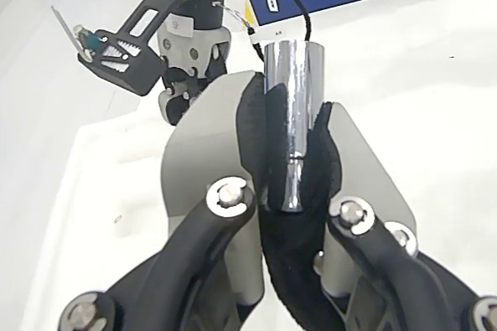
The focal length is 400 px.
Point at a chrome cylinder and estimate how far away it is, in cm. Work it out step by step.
Position in the image: (292, 65)
Endpoints: (294, 39), (294, 211)
Span in the image = 211 − 39 = 172 px
Physical span ≈ 5.4 cm
Depth = focal length × physical span ÷ span in the image = 400 × 5.4 ÷ 172 = 12.6 cm
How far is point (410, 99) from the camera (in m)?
0.510
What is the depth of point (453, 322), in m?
0.071
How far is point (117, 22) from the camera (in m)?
2.349
